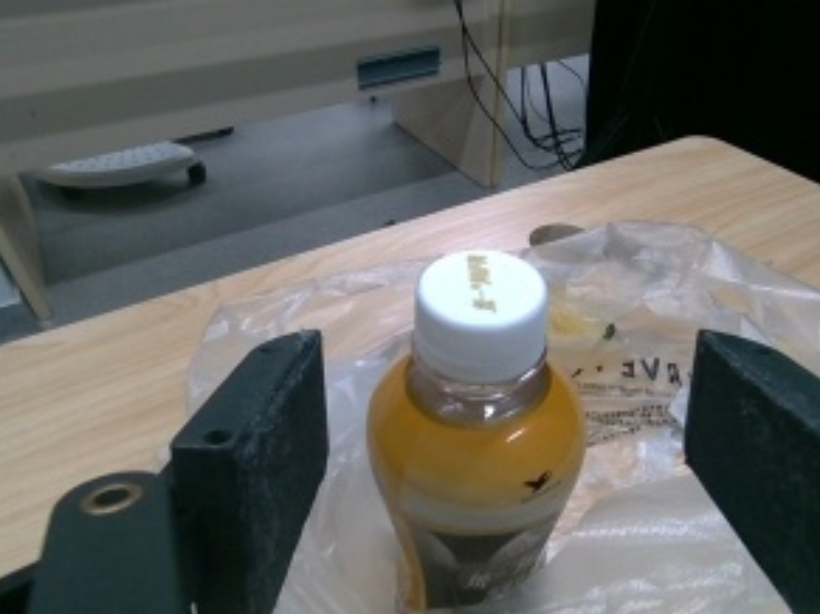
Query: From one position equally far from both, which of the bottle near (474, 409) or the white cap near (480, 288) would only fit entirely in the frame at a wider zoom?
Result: the bottle
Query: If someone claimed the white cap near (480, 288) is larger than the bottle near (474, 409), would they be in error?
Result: yes
